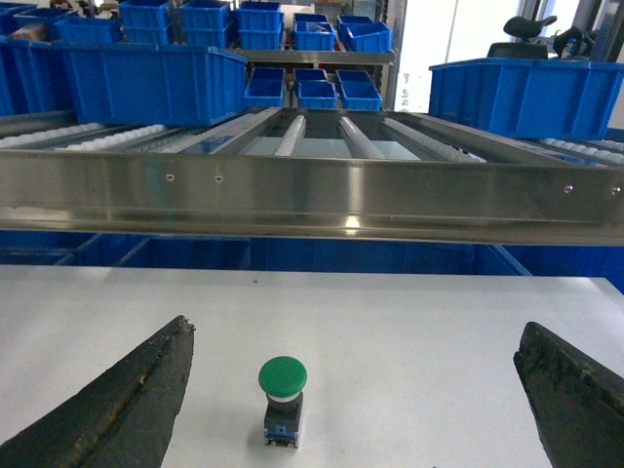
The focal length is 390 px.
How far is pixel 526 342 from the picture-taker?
0.319ft

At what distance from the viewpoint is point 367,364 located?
411 millimetres

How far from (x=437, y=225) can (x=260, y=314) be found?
0.805 feet

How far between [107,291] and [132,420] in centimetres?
48.9

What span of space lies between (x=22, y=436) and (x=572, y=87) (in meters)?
1.085

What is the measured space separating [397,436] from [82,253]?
3.546 feet

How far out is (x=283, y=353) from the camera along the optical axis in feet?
1.380

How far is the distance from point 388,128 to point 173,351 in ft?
3.806

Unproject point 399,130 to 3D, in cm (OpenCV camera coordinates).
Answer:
(22.1, -30.5, 104.9)

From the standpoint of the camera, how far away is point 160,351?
8.2 centimetres

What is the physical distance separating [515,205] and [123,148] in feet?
2.120

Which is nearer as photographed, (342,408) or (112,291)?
(342,408)

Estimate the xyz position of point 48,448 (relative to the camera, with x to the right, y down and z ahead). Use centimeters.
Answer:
(-4.1, 3.1, 5.9)

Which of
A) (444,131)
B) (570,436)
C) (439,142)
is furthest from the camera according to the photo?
(444,131)

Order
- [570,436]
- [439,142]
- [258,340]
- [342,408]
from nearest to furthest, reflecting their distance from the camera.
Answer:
1. [570,436]
2. [342,408]
3. [258,340]
4. [439,142]

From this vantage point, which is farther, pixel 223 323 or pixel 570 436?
pixel 223 323

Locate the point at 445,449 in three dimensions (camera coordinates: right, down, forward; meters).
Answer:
(0.109, 0.179, 0.331)

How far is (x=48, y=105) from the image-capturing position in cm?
90.0

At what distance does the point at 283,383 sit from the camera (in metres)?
0.294

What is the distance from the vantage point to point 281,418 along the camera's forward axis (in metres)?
0.309

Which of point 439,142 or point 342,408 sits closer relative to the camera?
point 342,408

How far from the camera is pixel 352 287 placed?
1.726 feet

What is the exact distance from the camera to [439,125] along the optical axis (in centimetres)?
99.7
